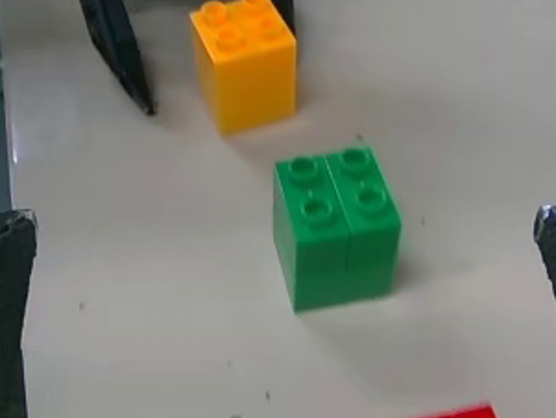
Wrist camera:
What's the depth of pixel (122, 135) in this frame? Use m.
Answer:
0.267 m.
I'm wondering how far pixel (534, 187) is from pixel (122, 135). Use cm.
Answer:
14.4 cm.
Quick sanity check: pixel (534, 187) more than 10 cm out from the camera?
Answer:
Yep.
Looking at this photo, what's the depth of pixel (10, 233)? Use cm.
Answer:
8.6 cm.
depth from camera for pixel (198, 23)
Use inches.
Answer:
9.8 in.
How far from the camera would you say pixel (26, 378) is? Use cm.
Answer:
20.8 cm.
